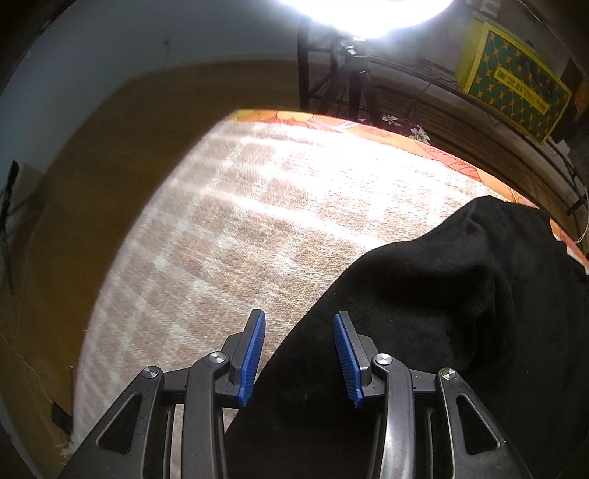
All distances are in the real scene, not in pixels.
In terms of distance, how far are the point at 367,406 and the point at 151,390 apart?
0.253ft

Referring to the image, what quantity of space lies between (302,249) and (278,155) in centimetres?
10.0

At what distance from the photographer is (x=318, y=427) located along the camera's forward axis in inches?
4.21

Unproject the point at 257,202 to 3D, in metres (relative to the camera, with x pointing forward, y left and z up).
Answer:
(0.175, 0.028, 0.039)

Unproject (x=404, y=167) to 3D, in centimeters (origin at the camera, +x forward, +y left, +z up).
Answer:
(17.4, -9.8, 7.5)

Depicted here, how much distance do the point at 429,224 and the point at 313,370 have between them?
0.134 metres

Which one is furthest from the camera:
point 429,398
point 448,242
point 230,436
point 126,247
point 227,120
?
point 227,120

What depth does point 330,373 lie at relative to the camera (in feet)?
0.385

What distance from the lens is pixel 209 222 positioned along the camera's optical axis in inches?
6.89

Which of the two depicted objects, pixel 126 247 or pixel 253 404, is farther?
pixel 126 247

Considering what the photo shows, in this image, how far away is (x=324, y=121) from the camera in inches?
8.45

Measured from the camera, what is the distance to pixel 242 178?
0.190m

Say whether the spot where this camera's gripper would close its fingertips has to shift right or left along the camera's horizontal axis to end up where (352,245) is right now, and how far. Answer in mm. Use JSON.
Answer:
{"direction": "right", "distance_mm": 40}

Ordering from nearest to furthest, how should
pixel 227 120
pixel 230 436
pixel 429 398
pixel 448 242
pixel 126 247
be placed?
pixel 429 398 → pixel 230 436 → pixel 448 242 → pixel 126 247 → pixel 227 120

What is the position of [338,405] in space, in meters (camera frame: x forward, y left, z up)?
(0.110, -0.027, -0.091)

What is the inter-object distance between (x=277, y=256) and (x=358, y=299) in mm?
61

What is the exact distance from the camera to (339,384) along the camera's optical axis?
11.4 centimetres

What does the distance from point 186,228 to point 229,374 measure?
0.459ft

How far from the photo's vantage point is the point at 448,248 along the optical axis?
0.455ft

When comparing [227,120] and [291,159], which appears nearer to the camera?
[291,159]

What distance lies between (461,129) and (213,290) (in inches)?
39.25

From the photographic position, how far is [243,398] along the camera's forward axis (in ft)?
0.217

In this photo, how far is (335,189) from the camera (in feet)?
0.561

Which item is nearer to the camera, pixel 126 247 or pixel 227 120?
pixel 126 247

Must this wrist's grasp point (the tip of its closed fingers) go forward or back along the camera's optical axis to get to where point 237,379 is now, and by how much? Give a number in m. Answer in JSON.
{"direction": "back", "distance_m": 0.057}

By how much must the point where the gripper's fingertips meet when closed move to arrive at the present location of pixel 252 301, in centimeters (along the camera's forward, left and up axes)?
(1.3, 2.8, 0.4)

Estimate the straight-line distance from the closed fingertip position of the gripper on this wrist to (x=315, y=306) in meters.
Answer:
0.015
